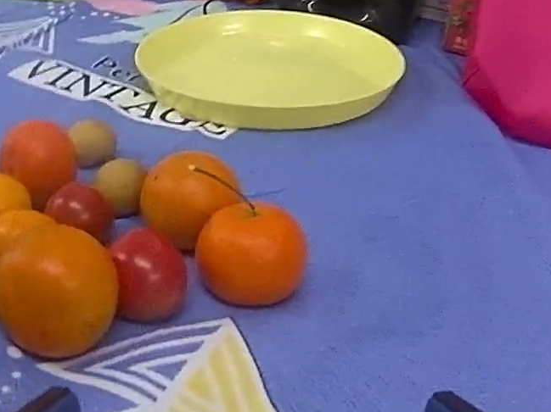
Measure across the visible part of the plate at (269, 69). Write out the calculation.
Actual size ≈ 18.9 cm
Edge pixels: (137, 69), (405, 69)
Size in the image = 405 - 137 = 268 px
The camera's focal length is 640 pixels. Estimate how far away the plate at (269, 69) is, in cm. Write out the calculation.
Distance = focal length × actual size / size in the image = 640 × 18.9 / 268 = 45.1 cm
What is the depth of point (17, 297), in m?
0.205
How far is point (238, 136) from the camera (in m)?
0.377
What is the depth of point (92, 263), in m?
0.212
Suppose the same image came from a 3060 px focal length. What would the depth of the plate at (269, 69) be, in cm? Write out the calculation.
Distance = focal length × actual size / size in the image = 3060 × 18.9 / 268 = 215.8 cm
